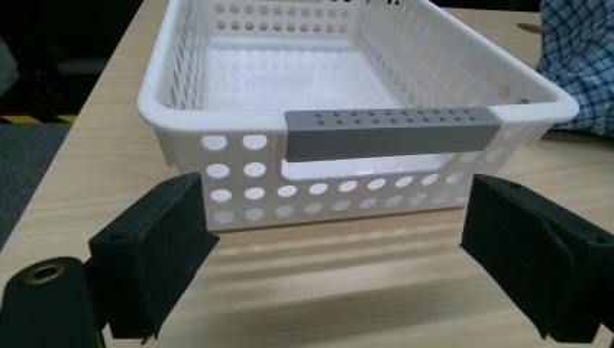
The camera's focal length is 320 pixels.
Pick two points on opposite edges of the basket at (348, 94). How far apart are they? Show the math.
True size ≈ 16.1 cm
Opposite edges: (141, 115), (575, 115)
Size in pixels = 575 - 141 = 434 px
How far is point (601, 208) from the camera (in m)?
0.197
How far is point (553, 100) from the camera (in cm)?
13.4
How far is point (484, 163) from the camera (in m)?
0.152
